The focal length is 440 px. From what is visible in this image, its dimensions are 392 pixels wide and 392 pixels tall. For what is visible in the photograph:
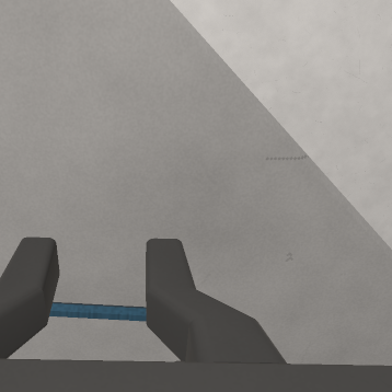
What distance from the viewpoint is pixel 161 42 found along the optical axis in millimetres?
106

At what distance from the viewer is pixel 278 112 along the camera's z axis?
2.713 ft

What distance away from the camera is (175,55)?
108 millimetres

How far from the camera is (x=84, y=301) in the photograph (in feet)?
0.457

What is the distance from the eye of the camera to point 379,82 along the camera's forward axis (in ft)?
2.715

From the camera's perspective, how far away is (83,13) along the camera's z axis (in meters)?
0.100

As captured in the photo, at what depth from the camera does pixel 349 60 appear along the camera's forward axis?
0.802 metres

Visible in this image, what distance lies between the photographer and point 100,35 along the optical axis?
10.3cm

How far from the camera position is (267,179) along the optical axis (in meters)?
0.127

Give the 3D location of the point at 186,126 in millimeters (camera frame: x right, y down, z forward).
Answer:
(-3, -18, 116)
